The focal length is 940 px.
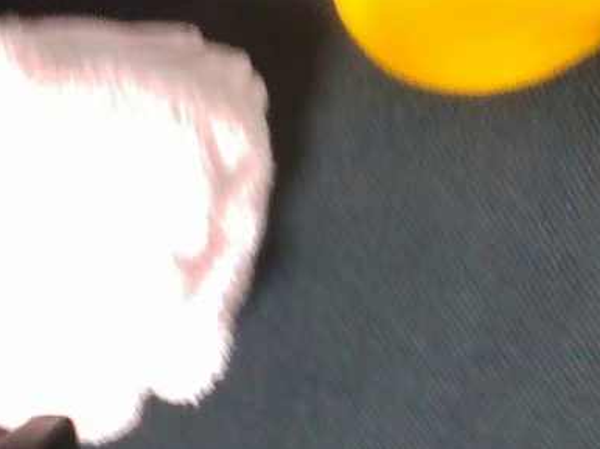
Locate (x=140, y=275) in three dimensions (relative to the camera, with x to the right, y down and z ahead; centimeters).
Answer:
(-3.4, 1.1, 20.2)

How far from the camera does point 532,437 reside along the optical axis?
268 mm

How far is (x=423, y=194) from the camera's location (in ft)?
0.85

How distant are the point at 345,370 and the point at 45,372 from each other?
93 mm

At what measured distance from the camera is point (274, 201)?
26.5cm

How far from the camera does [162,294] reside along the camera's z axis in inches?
8.12

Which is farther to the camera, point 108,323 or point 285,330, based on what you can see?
point 285,330

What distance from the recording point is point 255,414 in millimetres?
280

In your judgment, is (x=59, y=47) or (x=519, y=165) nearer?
(x=59, y=47)

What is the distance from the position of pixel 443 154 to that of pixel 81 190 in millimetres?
102

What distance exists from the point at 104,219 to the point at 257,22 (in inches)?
3.22

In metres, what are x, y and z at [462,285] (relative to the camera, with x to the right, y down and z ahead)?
(0.045, 0.017, 0.262)

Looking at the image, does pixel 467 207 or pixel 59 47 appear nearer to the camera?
pixel 59 47

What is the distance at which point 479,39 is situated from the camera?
210 millimetres

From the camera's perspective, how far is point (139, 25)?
0.26m

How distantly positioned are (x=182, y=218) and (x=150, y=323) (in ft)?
0.08

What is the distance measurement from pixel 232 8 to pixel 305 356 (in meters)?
0.10

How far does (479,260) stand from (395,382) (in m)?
0.04

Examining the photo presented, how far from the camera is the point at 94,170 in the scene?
0.654ft

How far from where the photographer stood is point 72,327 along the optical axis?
20.4 centimetres

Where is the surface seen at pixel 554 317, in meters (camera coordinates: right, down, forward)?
(0.070, 0.026, 0.259)
